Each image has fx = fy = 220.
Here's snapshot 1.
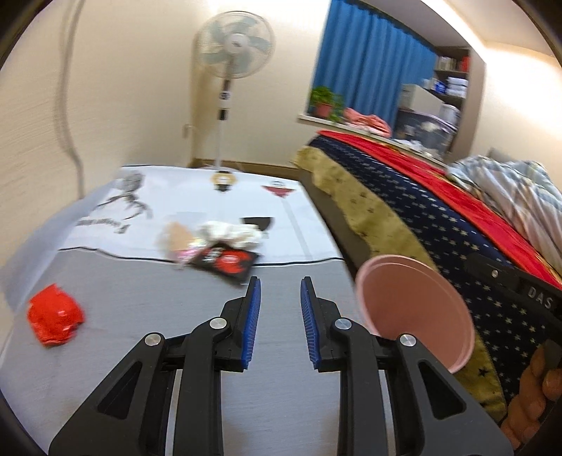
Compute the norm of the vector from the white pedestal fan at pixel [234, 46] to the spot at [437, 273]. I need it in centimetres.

About 127.7 cm.

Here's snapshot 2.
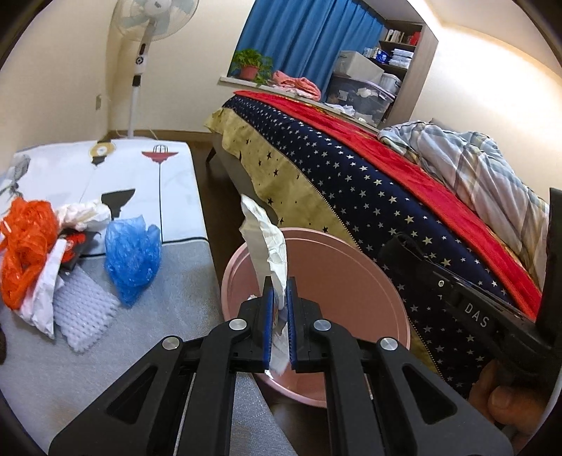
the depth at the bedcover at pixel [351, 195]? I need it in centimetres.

The depth is 34.7 cm.

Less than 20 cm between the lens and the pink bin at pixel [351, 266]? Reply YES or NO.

NO.

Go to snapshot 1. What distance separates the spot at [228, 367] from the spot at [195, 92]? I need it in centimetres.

roughly 149.1 cm

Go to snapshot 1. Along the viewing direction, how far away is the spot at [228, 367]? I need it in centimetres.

I'd estimate 6.3 cm.

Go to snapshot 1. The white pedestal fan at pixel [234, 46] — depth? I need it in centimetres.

It's about 81.1 cm away.

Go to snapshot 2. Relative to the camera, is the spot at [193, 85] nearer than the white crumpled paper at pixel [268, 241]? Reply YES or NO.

NO.

